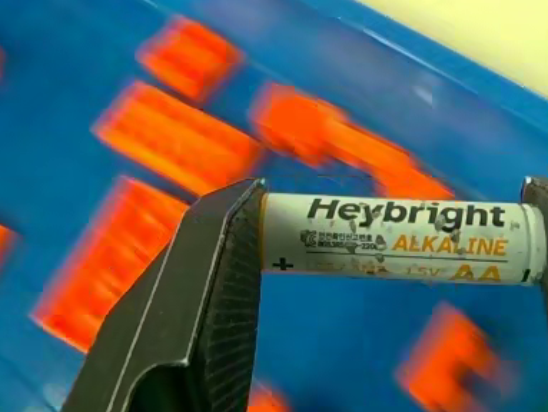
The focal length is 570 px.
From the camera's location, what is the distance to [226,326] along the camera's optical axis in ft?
0.231

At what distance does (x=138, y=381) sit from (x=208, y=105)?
0.182 metres

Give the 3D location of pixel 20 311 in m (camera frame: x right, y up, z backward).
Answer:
(-0.090, -0.037, -0.210)

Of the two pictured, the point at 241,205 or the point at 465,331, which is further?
the point at 465,331

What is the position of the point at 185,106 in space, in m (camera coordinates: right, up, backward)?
(-0.036, 0.040, -0.228)

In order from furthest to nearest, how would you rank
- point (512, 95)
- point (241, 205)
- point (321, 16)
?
1. point (321, 16)
2. point (512, 95)
3. point (241, 205)

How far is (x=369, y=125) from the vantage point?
0.680 feet

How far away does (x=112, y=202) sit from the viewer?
22.2cm

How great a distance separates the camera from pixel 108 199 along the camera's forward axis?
8.75 inches

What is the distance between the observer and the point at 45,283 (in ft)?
0.697

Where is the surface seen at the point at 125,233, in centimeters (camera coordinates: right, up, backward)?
(-5.4, -1.0, -21.1)

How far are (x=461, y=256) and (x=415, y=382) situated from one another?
0.287 ft

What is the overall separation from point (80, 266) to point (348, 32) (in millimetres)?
133

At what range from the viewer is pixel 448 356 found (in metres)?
0.168

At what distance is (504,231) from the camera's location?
0.090 meters

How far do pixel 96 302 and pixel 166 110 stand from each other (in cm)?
7.8

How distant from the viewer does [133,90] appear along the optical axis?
23.7cm

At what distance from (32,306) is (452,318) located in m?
0.146

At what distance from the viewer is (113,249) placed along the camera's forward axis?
0.209 metres

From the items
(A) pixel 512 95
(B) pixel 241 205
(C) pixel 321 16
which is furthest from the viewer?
(C) pixel 321 16

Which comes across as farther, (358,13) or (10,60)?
(10,60)

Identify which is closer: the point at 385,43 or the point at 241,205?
the point at 241,205

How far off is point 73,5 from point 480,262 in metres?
0.236
